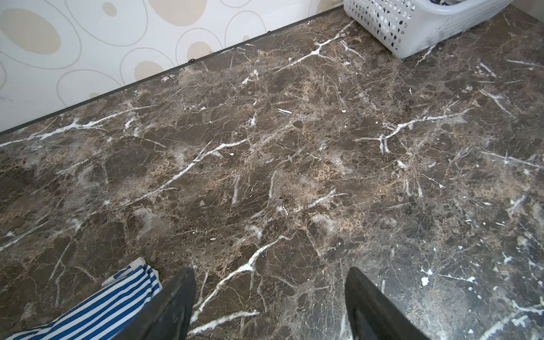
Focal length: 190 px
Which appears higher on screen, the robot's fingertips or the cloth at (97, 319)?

The robot's fingertips are higher in the picture.

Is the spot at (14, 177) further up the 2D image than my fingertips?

Yes.

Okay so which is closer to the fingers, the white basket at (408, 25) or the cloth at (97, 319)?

The nearer one: the cloth.

